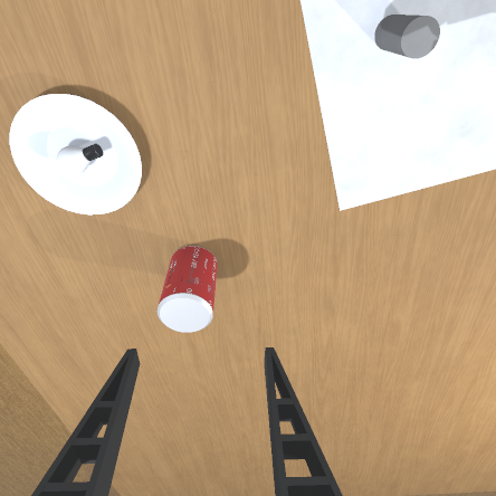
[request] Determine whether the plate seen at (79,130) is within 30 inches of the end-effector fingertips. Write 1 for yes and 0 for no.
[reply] 1
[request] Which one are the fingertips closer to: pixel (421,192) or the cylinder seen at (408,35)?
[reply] the cylinder seen at (408,35)
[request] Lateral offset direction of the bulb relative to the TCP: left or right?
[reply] left
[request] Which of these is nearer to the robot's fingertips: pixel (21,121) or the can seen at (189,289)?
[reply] the can seen at (189,289)
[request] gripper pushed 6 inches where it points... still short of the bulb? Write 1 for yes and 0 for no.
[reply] 1
